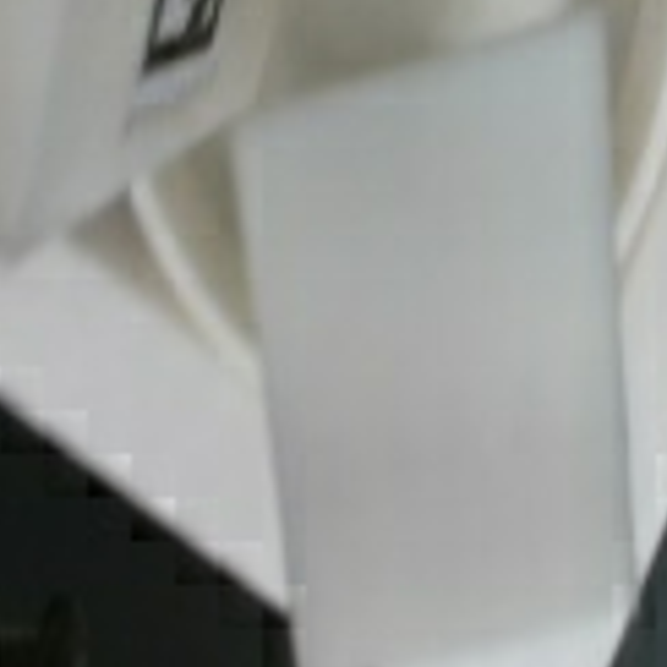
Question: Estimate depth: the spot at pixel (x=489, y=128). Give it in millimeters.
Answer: I'd say 79mm.

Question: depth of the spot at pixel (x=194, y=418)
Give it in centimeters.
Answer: 15.7cm or so.

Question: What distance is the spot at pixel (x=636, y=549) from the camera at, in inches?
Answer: Maybe 6.2in.

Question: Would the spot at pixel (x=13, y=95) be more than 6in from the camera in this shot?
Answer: No.

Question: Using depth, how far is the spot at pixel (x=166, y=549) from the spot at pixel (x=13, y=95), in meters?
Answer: Around 0.121m.

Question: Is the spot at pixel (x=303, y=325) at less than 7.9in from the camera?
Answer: Yes.

